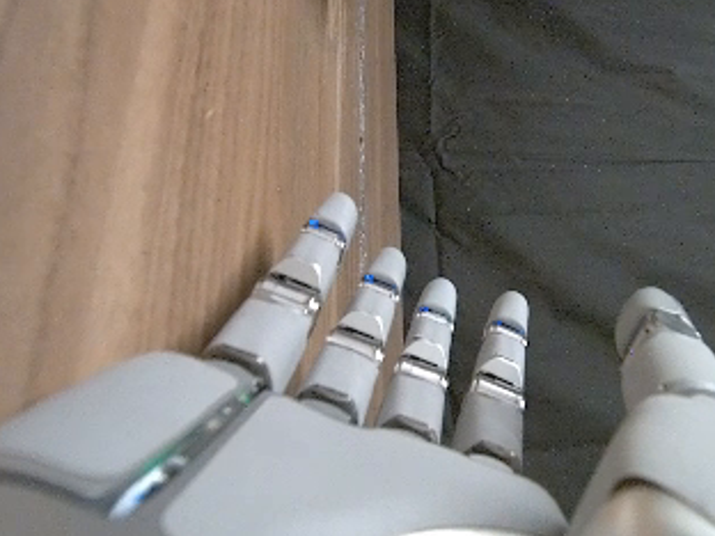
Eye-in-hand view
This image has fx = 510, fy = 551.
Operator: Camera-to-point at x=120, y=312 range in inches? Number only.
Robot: 4.8
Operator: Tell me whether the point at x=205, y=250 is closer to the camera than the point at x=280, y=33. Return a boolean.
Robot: true
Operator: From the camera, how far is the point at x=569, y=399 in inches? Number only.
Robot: 21.5
